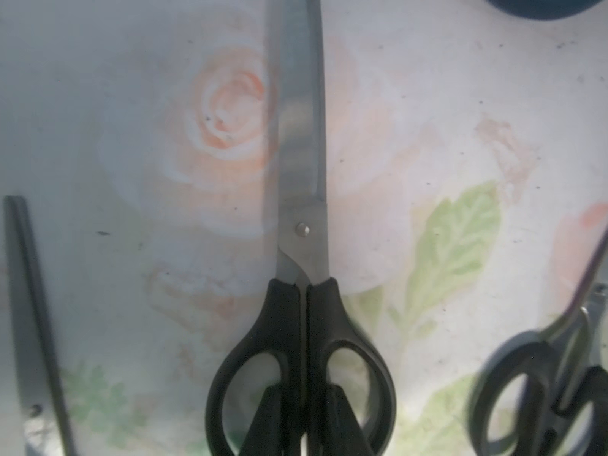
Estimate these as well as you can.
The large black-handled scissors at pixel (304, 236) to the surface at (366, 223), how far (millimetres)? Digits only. 22
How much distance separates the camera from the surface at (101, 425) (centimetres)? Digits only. 8.6
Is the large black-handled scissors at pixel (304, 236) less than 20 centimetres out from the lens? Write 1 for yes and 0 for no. 1
